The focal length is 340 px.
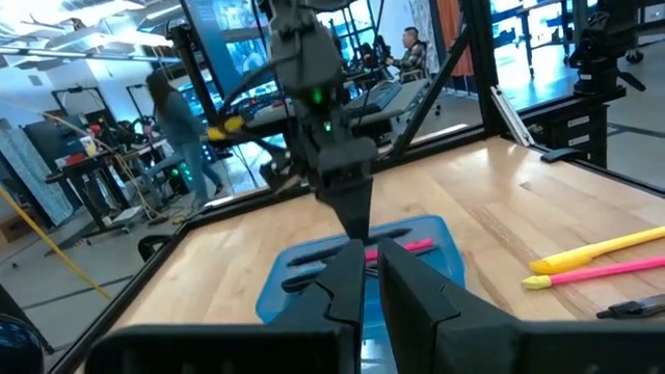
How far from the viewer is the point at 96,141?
3824 millimetres

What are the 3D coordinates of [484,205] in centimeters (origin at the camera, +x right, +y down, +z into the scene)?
(21.3, 2.1, 47.9)

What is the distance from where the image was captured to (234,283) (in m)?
0.491

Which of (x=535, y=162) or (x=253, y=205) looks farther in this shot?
(x=253, y=205)

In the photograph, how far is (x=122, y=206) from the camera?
163.21 inches

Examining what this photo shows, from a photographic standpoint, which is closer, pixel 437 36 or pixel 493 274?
pixel 493 274

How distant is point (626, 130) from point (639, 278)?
2891 mm

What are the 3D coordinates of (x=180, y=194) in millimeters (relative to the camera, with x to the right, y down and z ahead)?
(-2076, 60, 4493)

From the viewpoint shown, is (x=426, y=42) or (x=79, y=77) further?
(x=79, y=77)

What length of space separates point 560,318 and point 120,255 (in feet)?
12.565

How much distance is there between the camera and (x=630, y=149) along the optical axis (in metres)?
2.157

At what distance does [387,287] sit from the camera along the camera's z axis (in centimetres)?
9.2

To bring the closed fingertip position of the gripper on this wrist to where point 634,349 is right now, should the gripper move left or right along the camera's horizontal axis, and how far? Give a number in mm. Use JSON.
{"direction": "right", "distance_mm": 22}

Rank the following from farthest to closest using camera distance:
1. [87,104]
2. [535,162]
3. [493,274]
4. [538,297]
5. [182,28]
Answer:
[87,104]
[182,28]
[535,162]
[493,274]
[538,297]

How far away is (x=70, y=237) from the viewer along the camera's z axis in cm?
399.3

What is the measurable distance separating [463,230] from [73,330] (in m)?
2.747

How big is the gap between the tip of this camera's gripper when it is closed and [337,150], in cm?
19.8

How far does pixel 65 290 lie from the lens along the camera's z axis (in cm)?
288.1

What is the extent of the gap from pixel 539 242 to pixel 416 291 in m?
0.366

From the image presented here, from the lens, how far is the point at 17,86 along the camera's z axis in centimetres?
408.9

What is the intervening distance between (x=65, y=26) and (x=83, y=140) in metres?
1.680

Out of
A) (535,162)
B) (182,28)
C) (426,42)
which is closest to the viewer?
(535,162)

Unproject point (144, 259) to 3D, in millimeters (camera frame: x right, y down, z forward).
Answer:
(-398, 144, 699)

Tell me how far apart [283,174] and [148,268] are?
41.1cm

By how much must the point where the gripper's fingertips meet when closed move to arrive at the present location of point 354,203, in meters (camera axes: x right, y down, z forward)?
(0.011, -0.006, 0.247)

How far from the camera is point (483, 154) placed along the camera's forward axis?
656mm

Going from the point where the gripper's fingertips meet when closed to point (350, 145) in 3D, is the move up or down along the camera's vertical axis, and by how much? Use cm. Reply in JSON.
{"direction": "up", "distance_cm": 5.9}
